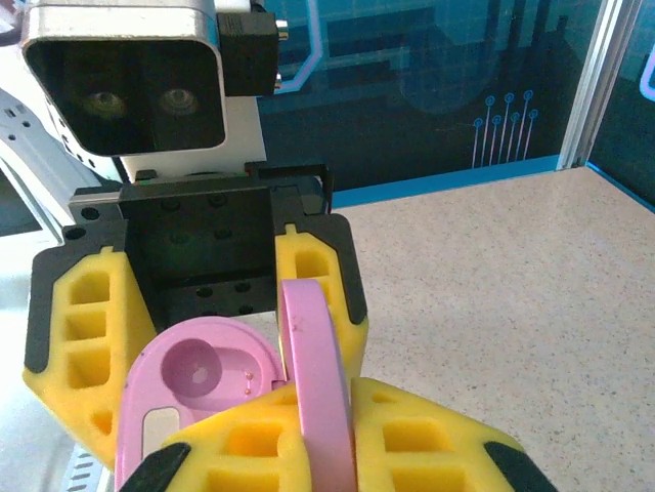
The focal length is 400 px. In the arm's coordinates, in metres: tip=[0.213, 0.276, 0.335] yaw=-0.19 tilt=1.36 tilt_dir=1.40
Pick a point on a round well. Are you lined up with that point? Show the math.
Round well: at (194, 369)
Spot straight below the gripper: (334, 399)
Gap right in the image ≈ -0.038 m
Gap up in the image ≈ 0.013 m
Image right, in the arm's axes = (cos(yaw), sin(yaw)) = (cos(-0.19), sin(-0.19)) = (0.982, -0.189)
Image up, in the arm's axes = (-sin(yaw), cos(yaw)) = (0.189, 0.982)
Move = gap right × image right + gap up × image up = -0.038 × (0.982, -0.189) + 0.013 × (0.189, 0.982) = (-0.035, 0.020) m
Target = tip + move = (0.213, 0.276) + (-0.035, 0.020) = (0.178, 0.296) m
Length of the move = √((-0.035)² + 0.020²) = 0.040 m
Lined up (within 0.02 m)? 0.040 ≥ 0.02, so no
